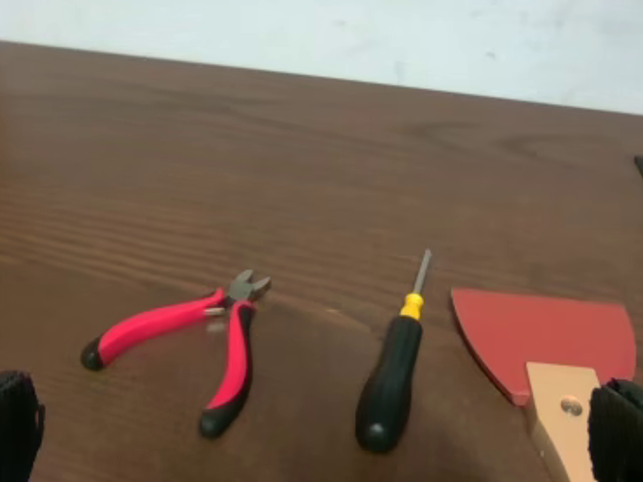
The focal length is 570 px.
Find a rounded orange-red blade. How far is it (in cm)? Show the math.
Pixel: (520, 329)
Opposite edges: (469, 344), (634, 361)
Apparent span = √((634 − 469)² + (361 − 344)²) = 166 px
True span ≈ 8.3 cm
Distance = focal length × true span ÷ apparent span = 570 × 8.3 ÷ 166 = 28.5 cm
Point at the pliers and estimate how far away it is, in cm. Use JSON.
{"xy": [152, 322], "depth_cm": 30.5}
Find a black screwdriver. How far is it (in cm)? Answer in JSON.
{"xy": [385, 397], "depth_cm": 26.4}
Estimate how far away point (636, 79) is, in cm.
54.0
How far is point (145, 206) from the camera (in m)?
0.413
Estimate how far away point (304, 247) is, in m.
0.377
